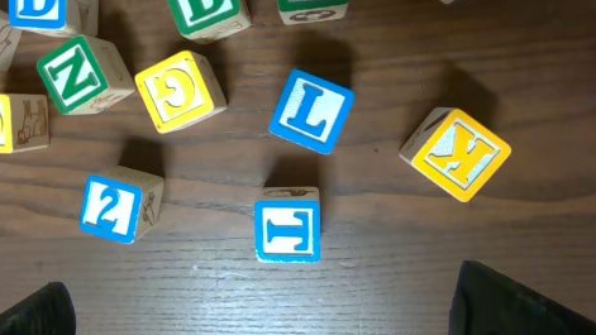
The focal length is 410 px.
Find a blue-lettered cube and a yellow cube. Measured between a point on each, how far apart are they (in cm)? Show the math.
Blue-lettered cube: at (313, 110), depth: about 18.0 cm
Yellow cube: at (177, 84), depth: about 18.8 cm
Offset across the image: about 6.2 cm
Depth offset = 18.8 - 18.0 = 0.8 cm
Distance = sqrt(offset across the image^2 + depth offset^2) = sqrt(6.2^2 + 0.8^2) = 6.3 cm
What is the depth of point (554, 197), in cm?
19.8
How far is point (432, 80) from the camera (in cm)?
19.9
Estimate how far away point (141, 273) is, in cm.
23.7
